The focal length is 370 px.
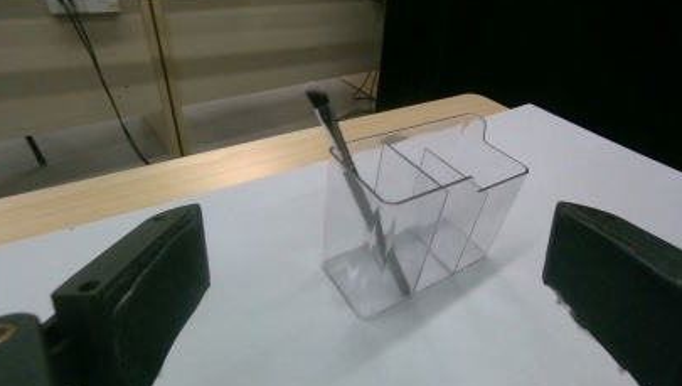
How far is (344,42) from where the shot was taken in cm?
161.9

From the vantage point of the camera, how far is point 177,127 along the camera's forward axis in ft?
4.54

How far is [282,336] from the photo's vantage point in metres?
0.23

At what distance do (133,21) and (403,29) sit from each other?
2.900ft

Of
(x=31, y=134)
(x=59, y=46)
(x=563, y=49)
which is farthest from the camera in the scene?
(x=31, y=134)

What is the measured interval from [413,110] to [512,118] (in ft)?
0.46

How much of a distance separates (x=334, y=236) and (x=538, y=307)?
0.515 ft

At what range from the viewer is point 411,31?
4.278 feet

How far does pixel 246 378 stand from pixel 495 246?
0.718 ft

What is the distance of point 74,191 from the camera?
1.123ft

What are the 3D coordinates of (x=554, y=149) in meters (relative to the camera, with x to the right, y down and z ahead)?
(0.266, -0.055, 0.454)

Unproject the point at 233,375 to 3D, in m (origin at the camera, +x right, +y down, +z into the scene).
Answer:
(-0.061, 0.103, 0.204)

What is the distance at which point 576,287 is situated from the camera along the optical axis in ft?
0.27

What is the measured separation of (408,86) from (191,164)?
3.908 feet

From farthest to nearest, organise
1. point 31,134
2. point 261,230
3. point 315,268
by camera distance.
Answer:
point 31,134 → point 261,230 → point 315,268

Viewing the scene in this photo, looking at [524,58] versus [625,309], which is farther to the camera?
[524,58]

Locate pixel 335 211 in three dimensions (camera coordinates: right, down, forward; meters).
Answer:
(-0.003, 0.012, 0.228)

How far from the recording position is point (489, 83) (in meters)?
1.21

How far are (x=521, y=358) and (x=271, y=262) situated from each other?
0.584 feet

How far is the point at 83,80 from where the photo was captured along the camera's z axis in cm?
110.9

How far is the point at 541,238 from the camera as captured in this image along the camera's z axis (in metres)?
0.32

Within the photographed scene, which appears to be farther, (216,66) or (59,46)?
(216,66)

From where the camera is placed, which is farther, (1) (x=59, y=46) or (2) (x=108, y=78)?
(2) (x=108, y=78)
